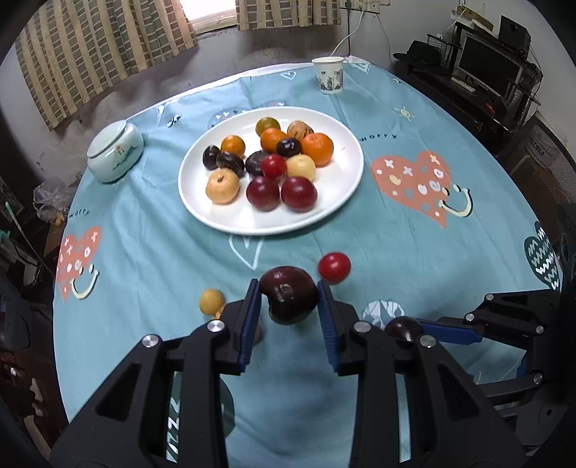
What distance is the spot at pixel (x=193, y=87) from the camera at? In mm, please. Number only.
843
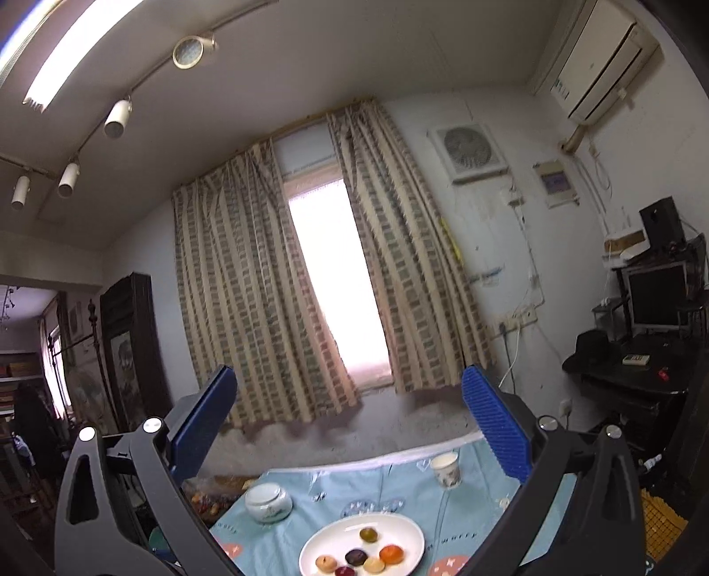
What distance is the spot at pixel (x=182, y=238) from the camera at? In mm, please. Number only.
1395
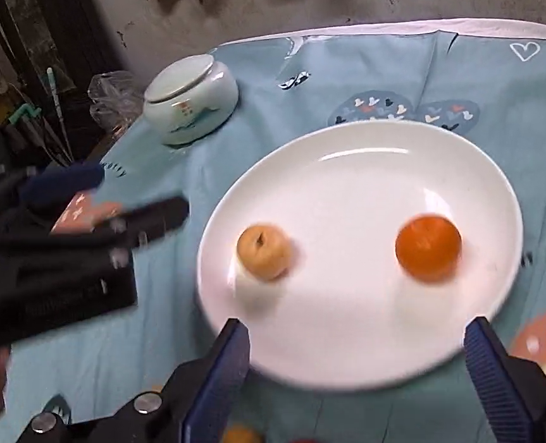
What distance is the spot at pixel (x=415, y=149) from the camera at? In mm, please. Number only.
325
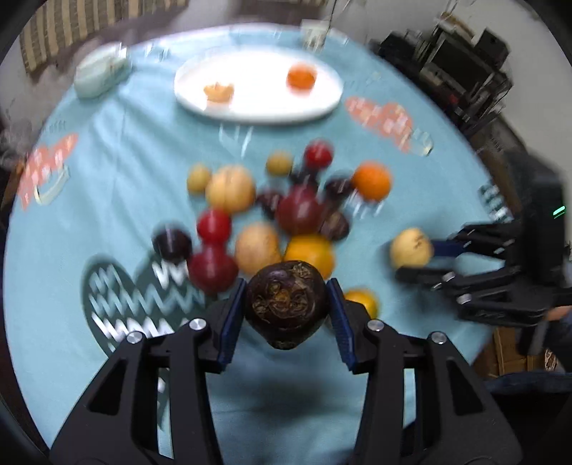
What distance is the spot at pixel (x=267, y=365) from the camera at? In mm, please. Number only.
140
